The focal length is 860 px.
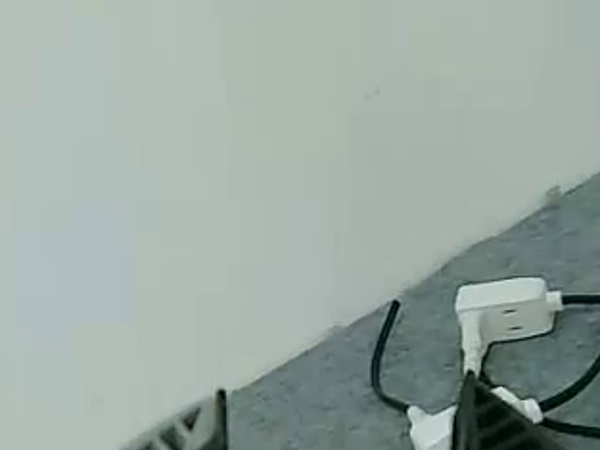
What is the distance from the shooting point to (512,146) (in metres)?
0.604

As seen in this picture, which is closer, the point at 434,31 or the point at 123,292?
the point at 123,292

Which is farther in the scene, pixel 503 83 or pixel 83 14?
pixel 503 83

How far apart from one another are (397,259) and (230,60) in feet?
0.571

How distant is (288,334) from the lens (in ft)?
1.812

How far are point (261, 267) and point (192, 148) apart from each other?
0.282 ft

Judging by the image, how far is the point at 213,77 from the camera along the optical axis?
0.505 m

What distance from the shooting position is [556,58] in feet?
1.990

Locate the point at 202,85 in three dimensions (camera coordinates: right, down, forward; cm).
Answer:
(-5.6, -8.0, 50.3)

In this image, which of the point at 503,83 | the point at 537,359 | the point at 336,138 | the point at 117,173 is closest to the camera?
the point at 537,359

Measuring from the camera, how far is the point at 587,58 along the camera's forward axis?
0.618 meters

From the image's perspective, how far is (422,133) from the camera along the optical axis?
57.1 centimetres

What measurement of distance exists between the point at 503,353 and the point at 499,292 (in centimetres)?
3.3

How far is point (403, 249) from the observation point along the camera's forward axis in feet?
1.901

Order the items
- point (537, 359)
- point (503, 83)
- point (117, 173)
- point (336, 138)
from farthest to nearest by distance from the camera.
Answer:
point (503, 83)
point (336, 138)
point (117, 173)
point (537, 359)

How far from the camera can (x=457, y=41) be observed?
57.0cm

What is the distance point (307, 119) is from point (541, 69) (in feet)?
0.597

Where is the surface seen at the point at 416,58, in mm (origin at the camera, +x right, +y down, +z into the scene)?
(75, -107, 560)

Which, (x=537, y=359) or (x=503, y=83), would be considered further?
(x=503, y=83)

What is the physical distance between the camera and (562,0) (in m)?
0.601

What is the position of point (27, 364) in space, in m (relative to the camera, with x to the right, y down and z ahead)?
(-0.153, 0.079, 0.487)

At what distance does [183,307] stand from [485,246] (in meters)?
0.211

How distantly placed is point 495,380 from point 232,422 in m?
0.159
